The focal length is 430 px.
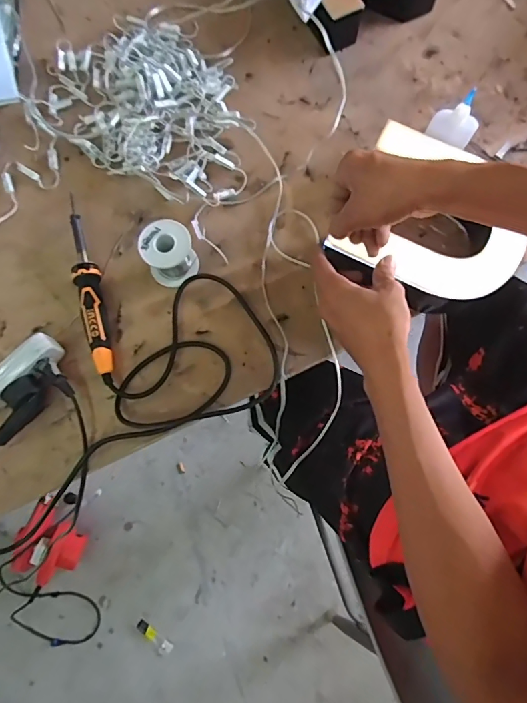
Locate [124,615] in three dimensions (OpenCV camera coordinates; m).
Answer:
(-0.353, 0.672, 1.100)

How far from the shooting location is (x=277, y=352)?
474 millimetres

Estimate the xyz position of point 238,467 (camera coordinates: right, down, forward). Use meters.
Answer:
(-0.069, 0.323, 1.201)

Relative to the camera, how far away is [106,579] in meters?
1.12

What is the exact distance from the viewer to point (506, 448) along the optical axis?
1.316 feet

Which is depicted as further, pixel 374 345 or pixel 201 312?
pixel 201 312

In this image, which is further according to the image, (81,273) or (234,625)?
(234,625)

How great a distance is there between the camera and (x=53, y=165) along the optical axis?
1.723 feet

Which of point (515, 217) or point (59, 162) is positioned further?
point (59, 162)

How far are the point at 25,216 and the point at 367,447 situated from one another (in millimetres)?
473

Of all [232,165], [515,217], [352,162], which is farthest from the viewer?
[232,165]

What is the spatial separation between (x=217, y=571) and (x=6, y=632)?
0.53 m

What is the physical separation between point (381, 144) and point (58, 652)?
1.31 meters

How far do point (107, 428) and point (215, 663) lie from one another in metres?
0.92

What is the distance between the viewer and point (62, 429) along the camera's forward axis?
45.7 centimetres

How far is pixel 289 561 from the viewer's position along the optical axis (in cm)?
111.4

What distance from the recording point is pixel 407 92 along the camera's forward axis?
0.55 metres

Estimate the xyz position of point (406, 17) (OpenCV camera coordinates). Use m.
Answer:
(0.188, -0.438, 0.568)

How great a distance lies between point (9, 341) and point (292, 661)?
1058 mm

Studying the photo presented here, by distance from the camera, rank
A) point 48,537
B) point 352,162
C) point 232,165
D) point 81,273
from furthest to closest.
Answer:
point 48,537, point 232,165, point 81,273, point 352,162

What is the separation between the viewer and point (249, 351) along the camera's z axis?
475mm

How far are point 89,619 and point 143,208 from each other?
1075mm

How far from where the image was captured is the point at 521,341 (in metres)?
0.50
